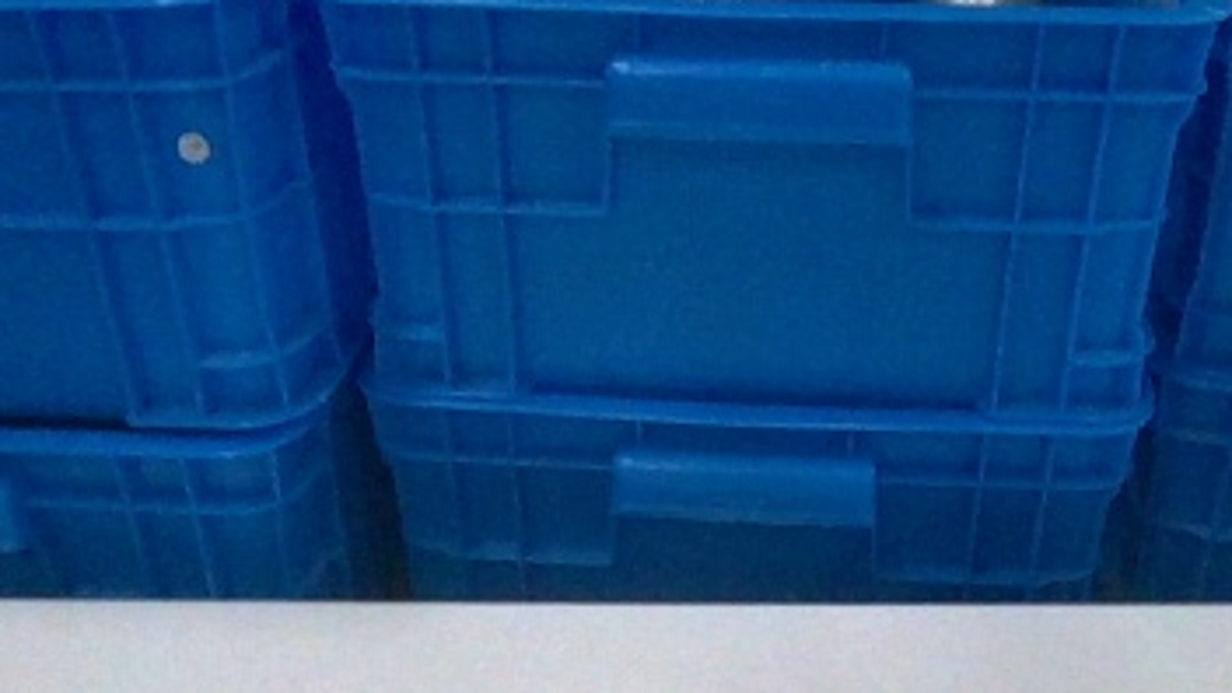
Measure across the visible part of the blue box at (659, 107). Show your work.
True size ~ 28.6 cm
Opposite edges: (351, 96), (1176, 127)
Size in the image = sqrt((1176 - 351)**2 + (127 - 96)**2) = 826 px
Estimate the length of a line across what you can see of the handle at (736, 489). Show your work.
True size ~ 10.0 cm
Opposite edges: (613, 482), (871, 497)
Size in the image = sqrt((871 - 613)**2 + (497 - 482)**2) = 258 px
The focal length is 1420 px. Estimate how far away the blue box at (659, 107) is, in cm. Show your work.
Depth = focal length * true size / size in the image = 1420 * 28.6 / 826 = 49.2 cm
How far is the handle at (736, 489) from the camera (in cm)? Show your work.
Depth = focal length * true size / size in the image = 1420 * 10.0 / 258 = 55.0 cm
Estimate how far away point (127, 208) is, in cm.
47.7
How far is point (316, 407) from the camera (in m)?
0.528
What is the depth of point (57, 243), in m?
0.484
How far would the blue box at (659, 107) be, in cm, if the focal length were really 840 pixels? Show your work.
Depth = focal length * true size / size in the image = 840 * 28.6 / 826 = 29.1 cm
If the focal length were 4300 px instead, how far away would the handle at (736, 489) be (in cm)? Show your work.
Depth = focal length * true size / size in the image = 4300 * 10.0 / 258 = 166.7 cm
